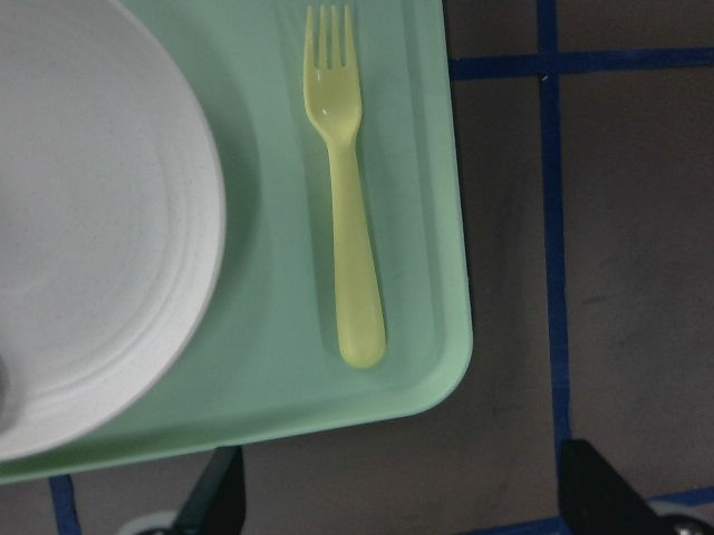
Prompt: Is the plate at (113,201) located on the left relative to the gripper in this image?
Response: Yes.

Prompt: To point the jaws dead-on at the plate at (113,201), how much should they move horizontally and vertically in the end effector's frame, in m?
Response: Go 0.117 m left and 0.080 m up.

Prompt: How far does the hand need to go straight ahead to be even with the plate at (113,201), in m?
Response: The plate at (113,201): 0.066 m.

